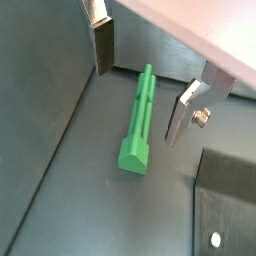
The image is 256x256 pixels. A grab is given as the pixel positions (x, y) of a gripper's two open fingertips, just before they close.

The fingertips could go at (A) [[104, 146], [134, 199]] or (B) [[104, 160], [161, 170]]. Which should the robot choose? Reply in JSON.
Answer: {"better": "B", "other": "slips"}

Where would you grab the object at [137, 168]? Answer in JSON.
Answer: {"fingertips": [[119, 135], [148, 187]]}

